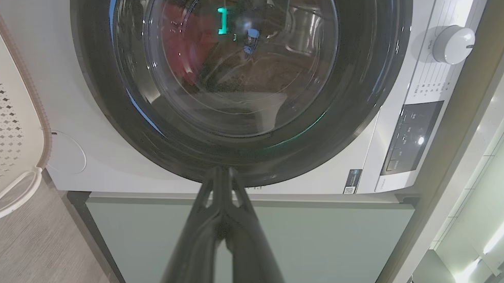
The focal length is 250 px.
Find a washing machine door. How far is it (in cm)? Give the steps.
Pixel: (128, 117)
Edge pixels: (85, 77), (396, 77)
Apparent size = 396 - 85 = 311 px
True size ≈ 48.2 cm
Distance from the camera = focal length × true size / apparent size = 250 × 48.2 / 311 = 38.7 cm
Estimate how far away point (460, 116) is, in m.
0.439
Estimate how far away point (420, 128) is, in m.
0.454
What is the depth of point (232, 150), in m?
0.474
